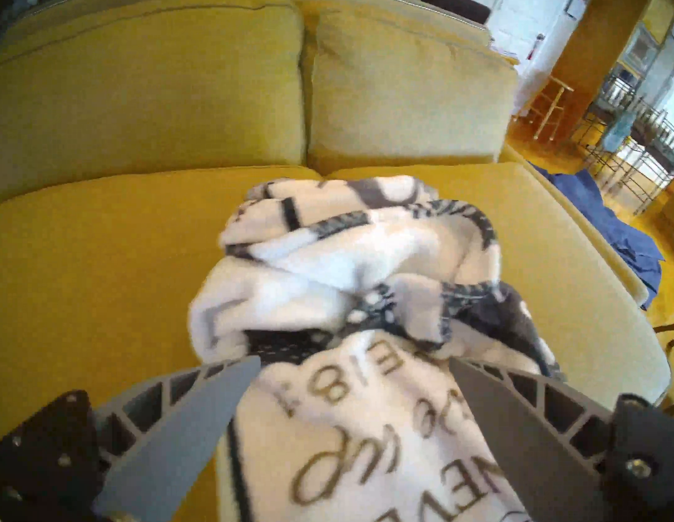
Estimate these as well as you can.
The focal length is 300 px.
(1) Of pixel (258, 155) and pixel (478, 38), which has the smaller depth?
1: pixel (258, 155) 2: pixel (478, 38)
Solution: 1: pixel (258, 155)
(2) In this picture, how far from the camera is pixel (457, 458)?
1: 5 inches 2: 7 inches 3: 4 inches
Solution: 2: 7 inches
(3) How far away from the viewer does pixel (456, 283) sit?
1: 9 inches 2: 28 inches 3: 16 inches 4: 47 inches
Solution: 1: 9 inches
